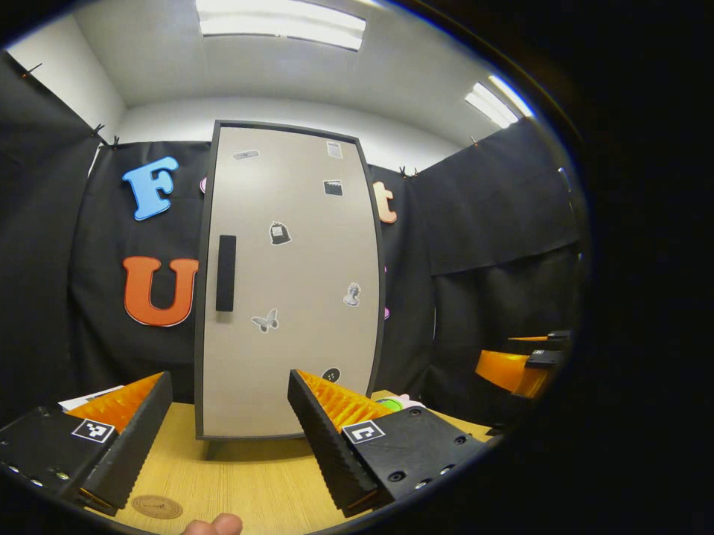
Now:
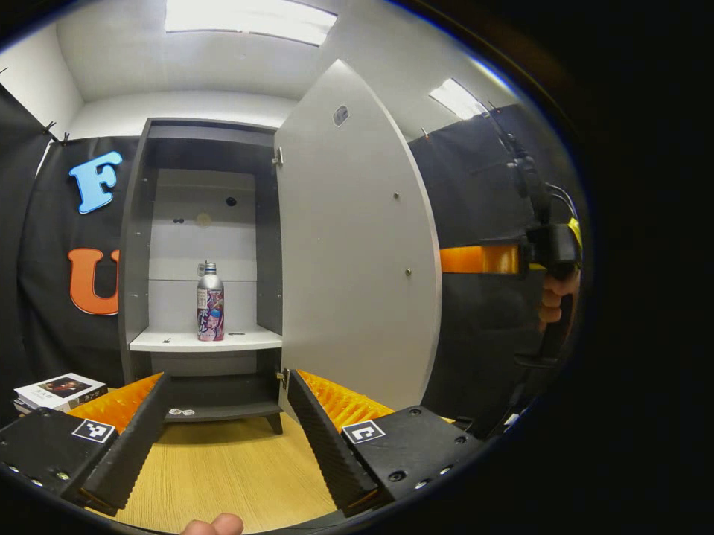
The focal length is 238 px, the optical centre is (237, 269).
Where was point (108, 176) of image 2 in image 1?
[164, 182]
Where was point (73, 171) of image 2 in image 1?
[126, 176]
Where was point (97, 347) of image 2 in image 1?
[153, 360]
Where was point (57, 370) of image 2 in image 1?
[106, 381]
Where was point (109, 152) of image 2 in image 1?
[164, 158]
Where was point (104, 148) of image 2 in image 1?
[158, 153]
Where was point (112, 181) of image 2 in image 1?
[168, 188]
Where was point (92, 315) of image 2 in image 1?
[148, 326]
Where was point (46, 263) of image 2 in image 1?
[99, 270]
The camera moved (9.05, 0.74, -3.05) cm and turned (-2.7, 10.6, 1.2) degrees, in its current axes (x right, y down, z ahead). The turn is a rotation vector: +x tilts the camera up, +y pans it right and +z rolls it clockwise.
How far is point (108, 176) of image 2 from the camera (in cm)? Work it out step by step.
Match in image 1: (164, 182)
Lens distortion: too large to triangulate
Estimated depth ≈ 90.5 cm
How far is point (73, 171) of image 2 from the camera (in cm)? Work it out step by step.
Match in image 1: (126, 176)
Lens distortion: too large to triangulate
Estimated depth ≈ 85.2 cm
